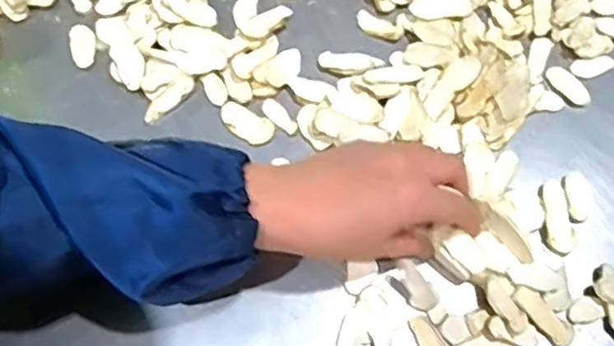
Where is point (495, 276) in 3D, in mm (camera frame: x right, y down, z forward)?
(124, 68, 409)

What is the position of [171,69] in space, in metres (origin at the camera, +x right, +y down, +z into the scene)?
(-0.100, -0.076, 0.476)

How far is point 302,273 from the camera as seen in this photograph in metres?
0.42

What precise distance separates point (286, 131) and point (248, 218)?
13.5 centimetres

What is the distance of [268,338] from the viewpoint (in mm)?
410

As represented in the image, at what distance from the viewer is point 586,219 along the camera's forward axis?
439mm

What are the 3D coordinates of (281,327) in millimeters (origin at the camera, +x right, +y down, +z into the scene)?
(-17, 101, 412)

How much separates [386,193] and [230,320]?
137 mm

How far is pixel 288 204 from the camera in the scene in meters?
0.36

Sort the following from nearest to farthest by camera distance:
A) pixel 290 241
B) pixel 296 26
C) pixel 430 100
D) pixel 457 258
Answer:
1. pixel 290 241
2. pixel 457 258
3. pixel 430 100
4. pixel 296 26

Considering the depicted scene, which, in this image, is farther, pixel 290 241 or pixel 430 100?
pixel 430 100

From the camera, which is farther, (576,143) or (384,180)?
(576,143)

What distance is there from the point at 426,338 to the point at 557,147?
0.574 feet

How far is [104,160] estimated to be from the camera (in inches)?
13.23

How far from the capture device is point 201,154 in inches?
14.26

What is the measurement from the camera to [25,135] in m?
0.34

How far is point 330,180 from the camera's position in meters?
0.37

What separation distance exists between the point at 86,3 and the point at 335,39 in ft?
0.64

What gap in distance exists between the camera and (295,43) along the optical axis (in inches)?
19.53

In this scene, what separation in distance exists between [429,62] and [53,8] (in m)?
0.29

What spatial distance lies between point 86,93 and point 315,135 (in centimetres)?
17.3

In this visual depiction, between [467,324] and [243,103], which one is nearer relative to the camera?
[467,324]

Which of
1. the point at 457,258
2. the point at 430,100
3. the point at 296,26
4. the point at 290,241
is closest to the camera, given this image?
the point at 290,241
